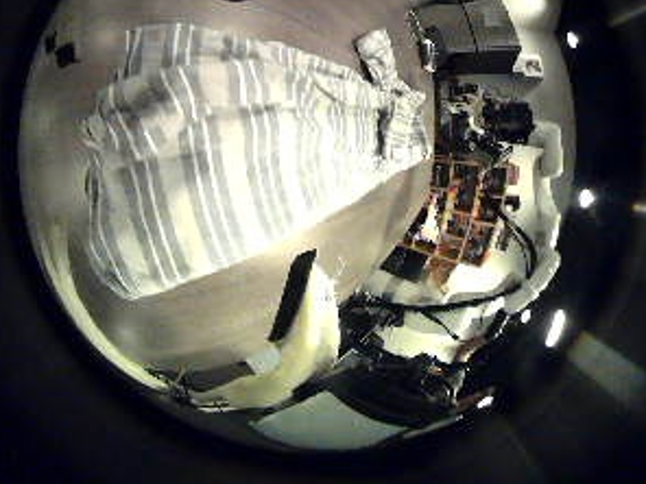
**Tell me the distance from the viewpoint to the point at (276, 110). Answer in centimeters.**
11.8

**Estimate the true distance between the point at (276, 110) and the point at (190, 247). Answer in centimeters.**
15.4

**I'd like to know which is nearer the camera: the point at (332, 179) or the point at (249, 75).**
point at (249, 75)

**Does the point at (455, 251) lie farther from the camera than the point at (190, 247)? (Y/N)**
Y.

